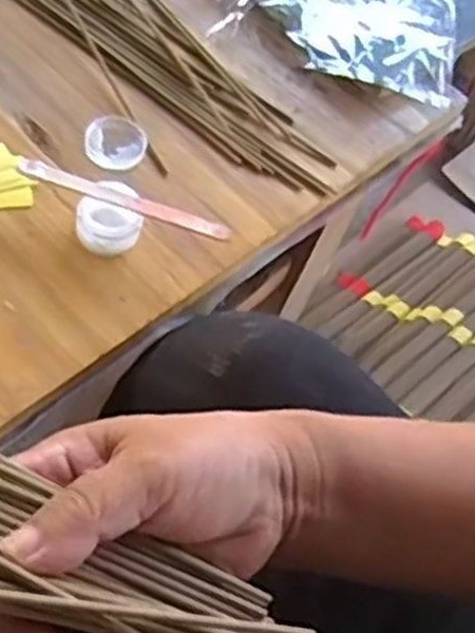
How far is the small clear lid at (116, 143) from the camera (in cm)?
51.7
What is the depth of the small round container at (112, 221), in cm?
47.2
